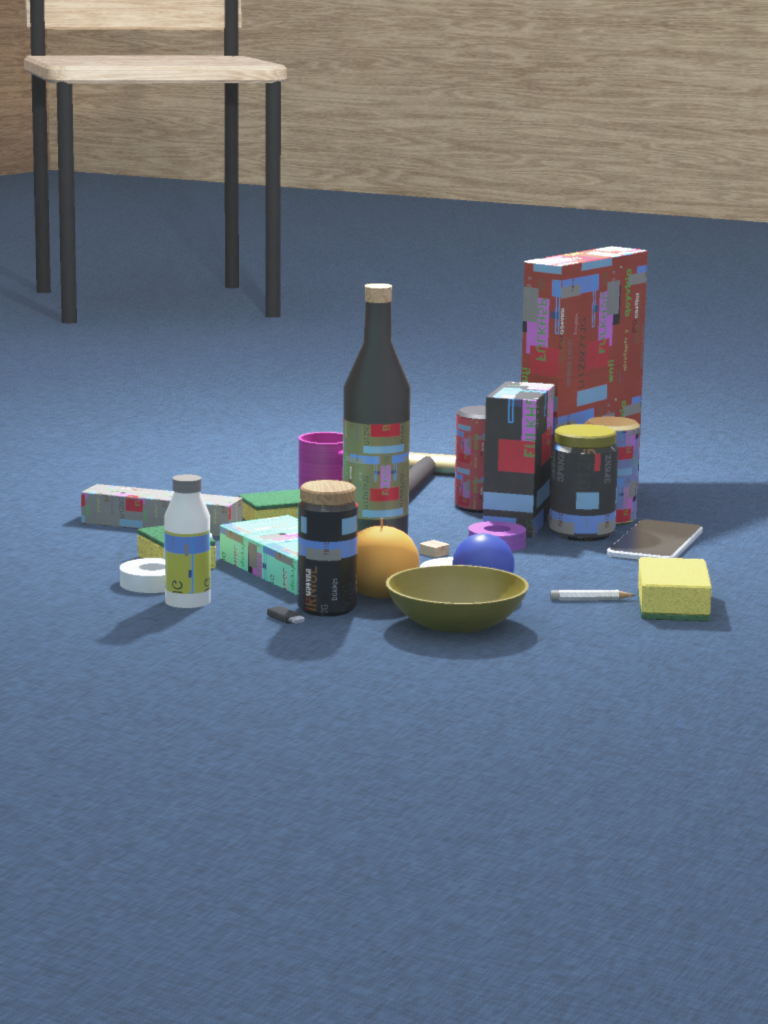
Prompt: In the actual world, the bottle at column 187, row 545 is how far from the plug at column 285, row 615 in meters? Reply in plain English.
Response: Straight line: 0.13 meters.

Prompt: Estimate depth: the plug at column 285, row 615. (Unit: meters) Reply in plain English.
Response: 2.29 meters.

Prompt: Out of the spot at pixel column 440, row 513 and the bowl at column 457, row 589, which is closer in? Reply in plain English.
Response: The closer one is the bowl at column 457, row 589.

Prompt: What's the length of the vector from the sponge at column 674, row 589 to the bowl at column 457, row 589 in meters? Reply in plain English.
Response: It's about 0.22 meters.

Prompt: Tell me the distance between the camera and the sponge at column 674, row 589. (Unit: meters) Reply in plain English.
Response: The camera is 2.31 meters from the sponge at column 674, row 589.

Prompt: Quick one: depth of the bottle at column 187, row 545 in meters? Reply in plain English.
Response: Approximately 2.32 meters.

